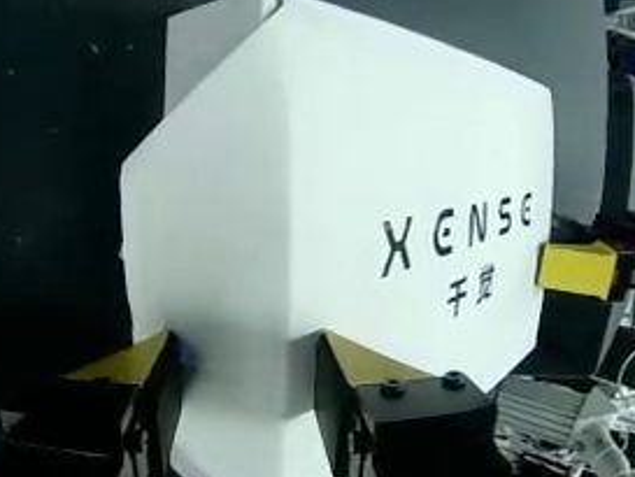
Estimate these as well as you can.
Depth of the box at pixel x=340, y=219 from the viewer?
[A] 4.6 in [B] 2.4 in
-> A
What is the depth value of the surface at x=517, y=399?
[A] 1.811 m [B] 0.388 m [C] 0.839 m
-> A
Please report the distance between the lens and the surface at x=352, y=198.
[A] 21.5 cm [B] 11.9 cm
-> B
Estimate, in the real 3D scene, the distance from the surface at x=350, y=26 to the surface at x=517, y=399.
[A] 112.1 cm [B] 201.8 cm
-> B
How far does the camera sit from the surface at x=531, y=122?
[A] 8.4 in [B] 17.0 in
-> A
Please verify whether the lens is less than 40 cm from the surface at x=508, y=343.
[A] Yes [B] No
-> A
